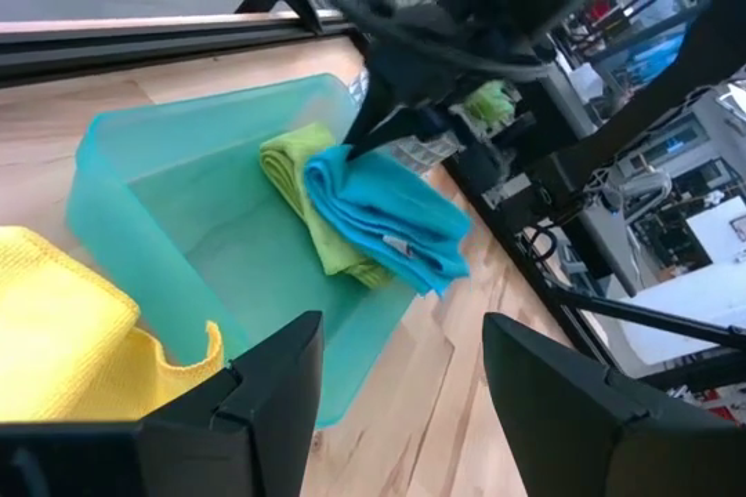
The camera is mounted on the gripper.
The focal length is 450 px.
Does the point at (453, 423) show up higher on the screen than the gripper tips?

No.

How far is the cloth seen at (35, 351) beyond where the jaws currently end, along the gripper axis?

The cloth seen at (35, 351): 0.055 meters.

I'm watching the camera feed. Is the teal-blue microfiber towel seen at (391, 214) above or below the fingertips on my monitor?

The teal-blue microfiber towel seen at (391, 214) appears above the fingertips in the picture.

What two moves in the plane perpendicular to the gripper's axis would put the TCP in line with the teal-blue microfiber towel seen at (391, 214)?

It's 0.011 meters right and 0.036 meters down in the gripper's frame.

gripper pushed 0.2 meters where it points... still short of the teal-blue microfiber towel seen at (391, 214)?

Yes

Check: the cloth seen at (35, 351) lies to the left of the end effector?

Yes

